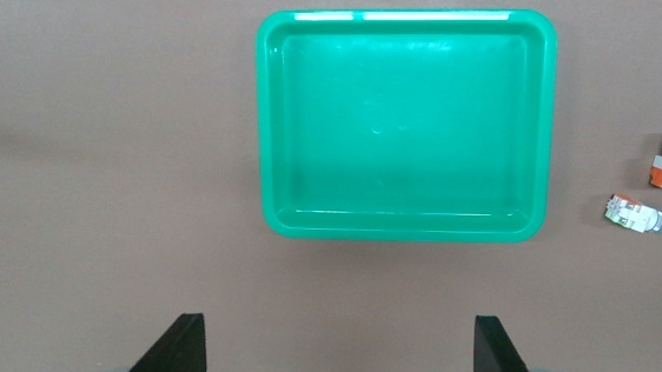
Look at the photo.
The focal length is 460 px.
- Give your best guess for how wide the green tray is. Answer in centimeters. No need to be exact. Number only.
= 33
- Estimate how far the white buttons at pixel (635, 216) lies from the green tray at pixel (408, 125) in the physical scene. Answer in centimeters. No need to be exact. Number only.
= 29
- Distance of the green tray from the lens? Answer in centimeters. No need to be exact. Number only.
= 54
